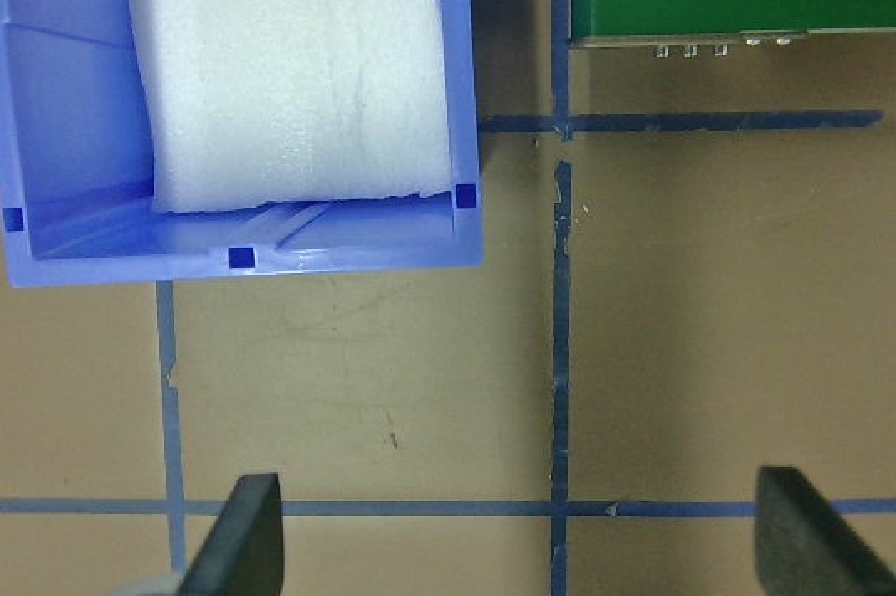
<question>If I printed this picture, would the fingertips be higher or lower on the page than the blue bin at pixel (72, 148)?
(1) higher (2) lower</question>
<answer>(2)</answer>
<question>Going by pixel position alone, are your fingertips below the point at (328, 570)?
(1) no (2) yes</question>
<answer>(1)</answer>
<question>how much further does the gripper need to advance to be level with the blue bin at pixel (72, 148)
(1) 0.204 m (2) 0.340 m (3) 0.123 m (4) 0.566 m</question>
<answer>(1)</answer>
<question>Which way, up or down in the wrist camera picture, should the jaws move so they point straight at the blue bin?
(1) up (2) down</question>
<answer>(1)</answer>
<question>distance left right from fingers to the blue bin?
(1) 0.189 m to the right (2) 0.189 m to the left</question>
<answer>(2)</answer>
